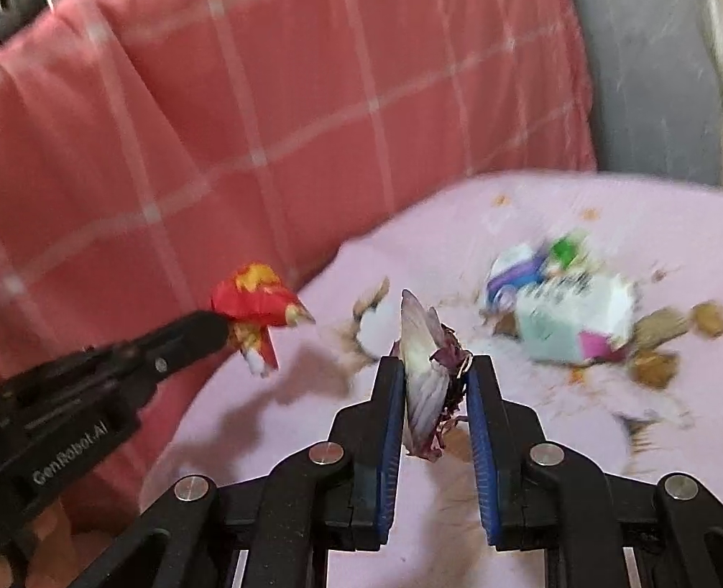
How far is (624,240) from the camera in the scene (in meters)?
0.23

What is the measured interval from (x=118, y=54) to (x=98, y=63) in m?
0.01

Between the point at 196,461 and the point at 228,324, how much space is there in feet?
0.28

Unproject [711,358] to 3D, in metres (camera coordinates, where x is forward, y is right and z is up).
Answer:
(0.144, 0.146, -0.032)

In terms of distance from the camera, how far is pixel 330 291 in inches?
11.52

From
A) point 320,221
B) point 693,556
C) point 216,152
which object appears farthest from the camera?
point 320,221

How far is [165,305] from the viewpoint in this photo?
261 mm

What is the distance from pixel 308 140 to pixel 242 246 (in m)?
0.09

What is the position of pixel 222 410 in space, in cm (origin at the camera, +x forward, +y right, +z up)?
(24.0, -8.1, -6.7)

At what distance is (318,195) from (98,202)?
16.6 cm

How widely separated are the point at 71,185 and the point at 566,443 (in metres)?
0.26

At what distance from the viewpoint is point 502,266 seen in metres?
0.21

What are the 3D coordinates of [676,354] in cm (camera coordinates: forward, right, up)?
(15.6, 13.5, -3.0)

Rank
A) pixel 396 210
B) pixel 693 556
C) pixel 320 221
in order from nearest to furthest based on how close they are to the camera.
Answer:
pixel 693 556 → pixel 320 221 → pixel 396 210

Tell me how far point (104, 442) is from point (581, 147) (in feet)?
2.05

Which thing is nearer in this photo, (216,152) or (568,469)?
(568,469)

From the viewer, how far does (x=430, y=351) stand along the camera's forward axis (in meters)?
0.11

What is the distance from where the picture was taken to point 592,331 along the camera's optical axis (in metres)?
0.17

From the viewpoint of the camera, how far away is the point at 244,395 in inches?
9.56

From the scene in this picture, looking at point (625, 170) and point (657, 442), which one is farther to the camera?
point (625, 170)

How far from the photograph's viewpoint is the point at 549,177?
0.32m

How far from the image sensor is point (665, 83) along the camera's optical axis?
0.48 m

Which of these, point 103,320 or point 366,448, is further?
point 103,320
